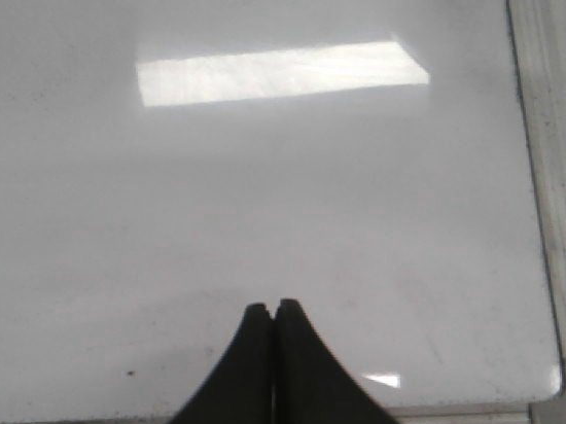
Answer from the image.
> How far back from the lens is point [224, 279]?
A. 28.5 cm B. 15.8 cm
B.
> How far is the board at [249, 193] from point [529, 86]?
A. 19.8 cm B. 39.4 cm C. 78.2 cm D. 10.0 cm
D.
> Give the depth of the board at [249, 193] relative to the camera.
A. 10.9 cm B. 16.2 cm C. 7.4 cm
B.
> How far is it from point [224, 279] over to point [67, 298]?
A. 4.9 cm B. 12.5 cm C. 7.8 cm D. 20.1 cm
A.
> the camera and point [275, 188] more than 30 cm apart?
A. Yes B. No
B.
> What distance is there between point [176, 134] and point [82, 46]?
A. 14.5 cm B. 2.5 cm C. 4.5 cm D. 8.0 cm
C.
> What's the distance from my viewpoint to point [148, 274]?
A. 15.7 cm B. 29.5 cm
A.
